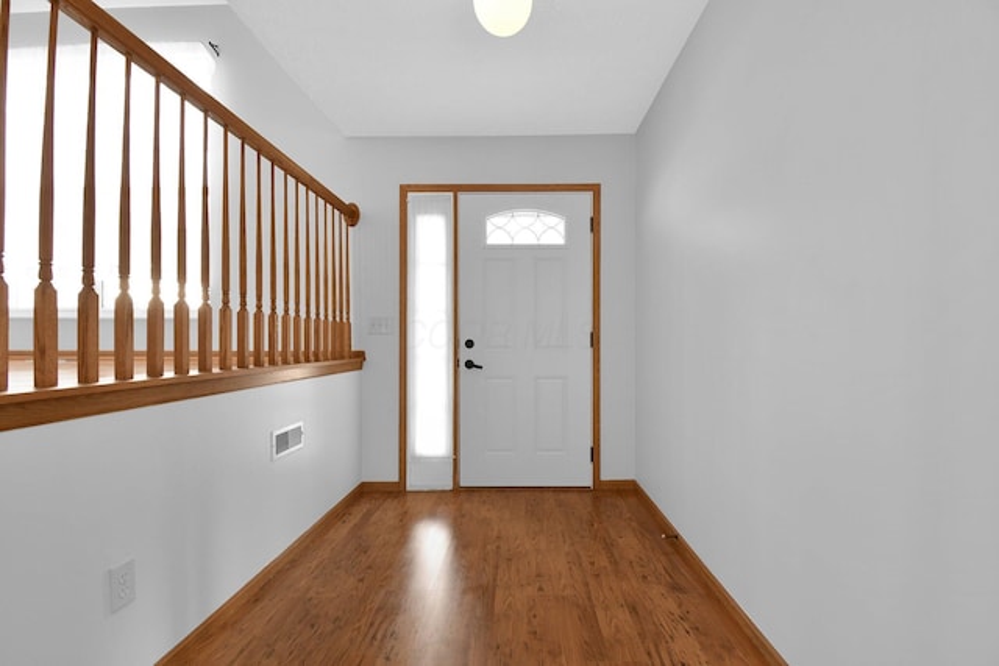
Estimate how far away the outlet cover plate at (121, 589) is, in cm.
156.3
